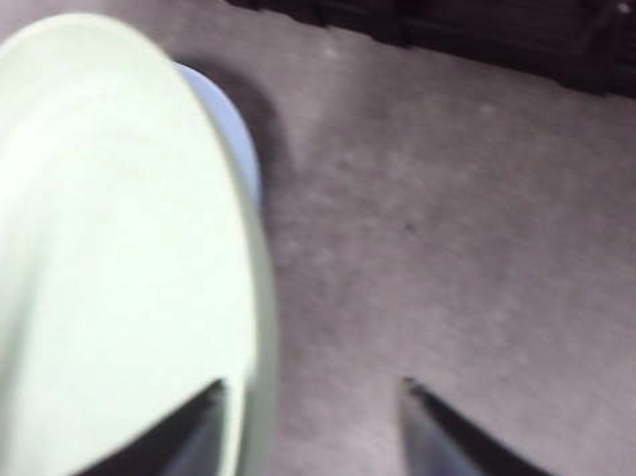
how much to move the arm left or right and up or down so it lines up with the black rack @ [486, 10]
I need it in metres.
Right by 0.091 m; up by 0.087 m.

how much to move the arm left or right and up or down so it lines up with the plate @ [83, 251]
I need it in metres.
Left by 0.087 m; up by 0.000 m.

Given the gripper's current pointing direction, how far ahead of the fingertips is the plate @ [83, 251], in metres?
0.096 m.

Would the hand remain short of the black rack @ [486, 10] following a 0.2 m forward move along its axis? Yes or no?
Yes.

